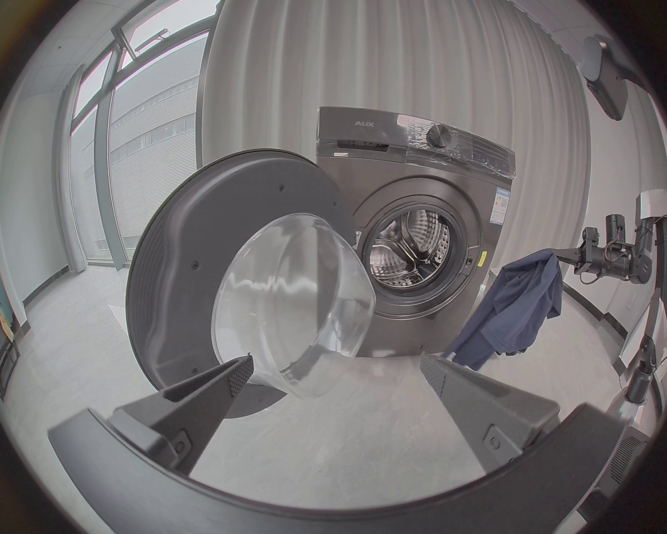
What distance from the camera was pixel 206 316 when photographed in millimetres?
162

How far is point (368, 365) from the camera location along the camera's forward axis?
0.696 metres

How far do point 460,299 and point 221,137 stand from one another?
1.369 meters

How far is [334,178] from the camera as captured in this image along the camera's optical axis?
419 mm

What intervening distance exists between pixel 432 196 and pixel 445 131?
17.6 centimetres

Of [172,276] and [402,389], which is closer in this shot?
[172,276]

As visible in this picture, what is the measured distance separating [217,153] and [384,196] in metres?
0.956

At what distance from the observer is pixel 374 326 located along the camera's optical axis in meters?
0.636

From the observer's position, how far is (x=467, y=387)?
55mm

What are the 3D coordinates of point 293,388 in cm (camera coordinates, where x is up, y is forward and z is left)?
(-14.9, 19.3, 4.8)

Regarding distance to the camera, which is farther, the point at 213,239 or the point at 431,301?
the point at 431,301

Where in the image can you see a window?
(139,131)

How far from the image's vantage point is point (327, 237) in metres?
0.297

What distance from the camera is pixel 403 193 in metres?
0.437

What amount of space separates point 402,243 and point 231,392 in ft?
2.768

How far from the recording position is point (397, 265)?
2.842 feet

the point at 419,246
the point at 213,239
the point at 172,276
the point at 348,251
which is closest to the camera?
the point at 172,276

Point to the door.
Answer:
(237, 270)

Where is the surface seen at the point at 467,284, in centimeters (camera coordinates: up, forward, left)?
(-6.0, 54.6, -47.9)
